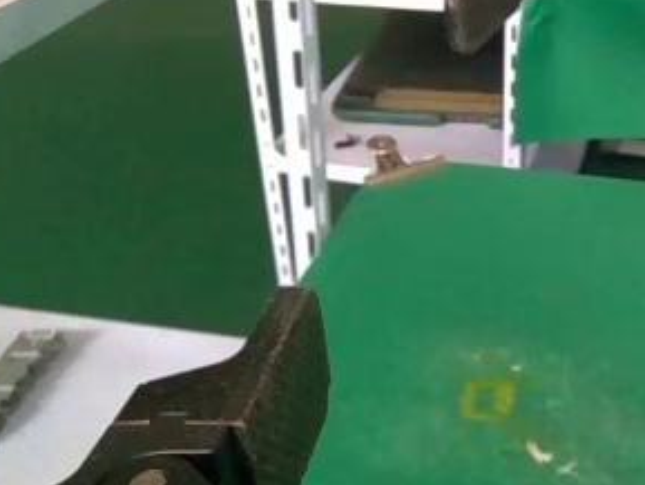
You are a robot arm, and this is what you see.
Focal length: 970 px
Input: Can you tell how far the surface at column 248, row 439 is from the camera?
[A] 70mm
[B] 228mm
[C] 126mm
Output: C
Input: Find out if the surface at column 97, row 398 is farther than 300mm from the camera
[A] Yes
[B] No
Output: A
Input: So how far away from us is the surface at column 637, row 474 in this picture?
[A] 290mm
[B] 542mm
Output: B
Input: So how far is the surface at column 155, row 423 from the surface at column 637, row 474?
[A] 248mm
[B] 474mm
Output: B
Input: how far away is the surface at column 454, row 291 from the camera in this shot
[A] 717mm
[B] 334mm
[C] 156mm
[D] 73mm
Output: A
